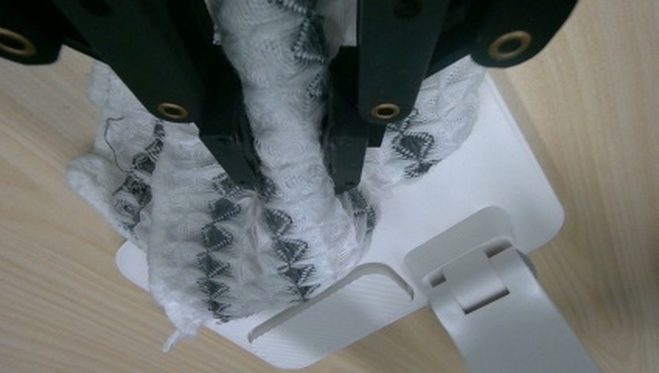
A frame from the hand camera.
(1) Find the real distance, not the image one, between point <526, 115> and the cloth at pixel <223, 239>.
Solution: around 0.123 m
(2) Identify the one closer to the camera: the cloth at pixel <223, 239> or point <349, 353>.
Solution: the cloth at pixel <223, 239>
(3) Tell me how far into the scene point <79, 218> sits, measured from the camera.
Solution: around 0.151 m
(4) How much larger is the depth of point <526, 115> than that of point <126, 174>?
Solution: around 0.029 m
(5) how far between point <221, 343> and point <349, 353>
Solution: around 0.083 m
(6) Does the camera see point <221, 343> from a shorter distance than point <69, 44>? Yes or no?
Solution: no
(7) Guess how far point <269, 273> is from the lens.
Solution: around 0.101 m
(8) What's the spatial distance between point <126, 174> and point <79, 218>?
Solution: around 0.070 m
